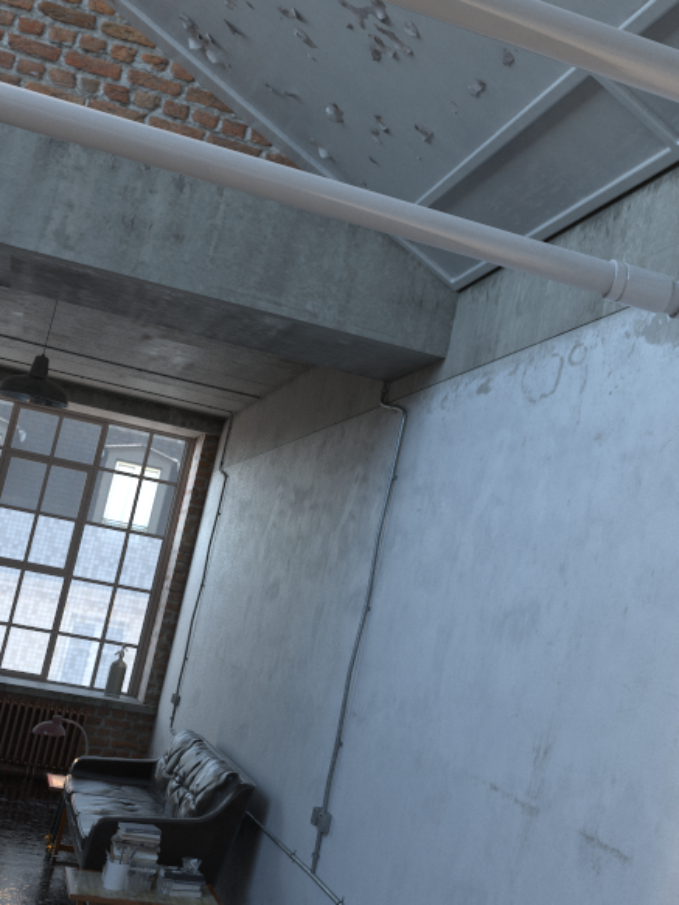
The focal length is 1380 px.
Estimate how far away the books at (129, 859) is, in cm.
752.2
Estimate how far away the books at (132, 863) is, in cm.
751.8
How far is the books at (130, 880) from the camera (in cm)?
748.7
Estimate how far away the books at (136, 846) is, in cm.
753.4
